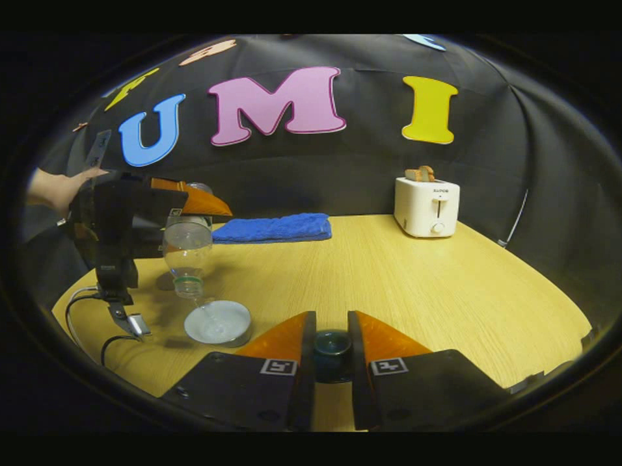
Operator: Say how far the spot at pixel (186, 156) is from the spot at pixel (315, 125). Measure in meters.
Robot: Roughly 0.429 m in a straight line.
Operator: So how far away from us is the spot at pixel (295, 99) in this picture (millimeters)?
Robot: 481 mm.
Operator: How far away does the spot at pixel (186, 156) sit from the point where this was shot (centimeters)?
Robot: Depth: 55.8 cm.
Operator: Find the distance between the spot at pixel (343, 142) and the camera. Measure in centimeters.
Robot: Approximately 55.8 cm.
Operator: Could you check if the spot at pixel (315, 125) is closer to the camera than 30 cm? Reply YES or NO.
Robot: NO
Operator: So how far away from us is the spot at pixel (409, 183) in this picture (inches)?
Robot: 19.1 in from the camera.
